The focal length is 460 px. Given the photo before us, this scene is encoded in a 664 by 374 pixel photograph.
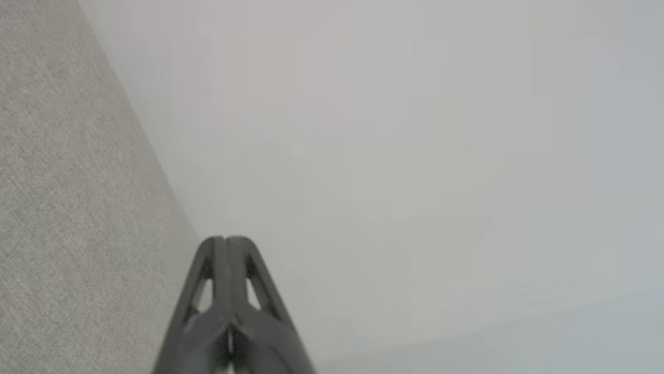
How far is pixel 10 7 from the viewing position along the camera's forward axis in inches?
9.86

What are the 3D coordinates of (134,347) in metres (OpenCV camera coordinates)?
(-0.125, 0.103, 0.277)

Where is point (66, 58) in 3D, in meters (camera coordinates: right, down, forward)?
(-0.192, -0.095, 0.302)

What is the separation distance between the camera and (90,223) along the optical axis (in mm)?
267

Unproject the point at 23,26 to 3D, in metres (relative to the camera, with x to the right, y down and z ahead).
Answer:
(-0.195, -0.104, 0.259)

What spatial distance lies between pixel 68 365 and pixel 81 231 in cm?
7.9

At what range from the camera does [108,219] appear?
289 millimetres

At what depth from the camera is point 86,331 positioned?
9.24 inches

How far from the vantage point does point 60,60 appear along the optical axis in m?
0.29

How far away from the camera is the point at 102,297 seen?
257 mm

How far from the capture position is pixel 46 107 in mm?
257

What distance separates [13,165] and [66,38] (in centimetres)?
14.6

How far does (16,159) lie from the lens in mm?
215

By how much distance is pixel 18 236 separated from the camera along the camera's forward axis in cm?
20.2
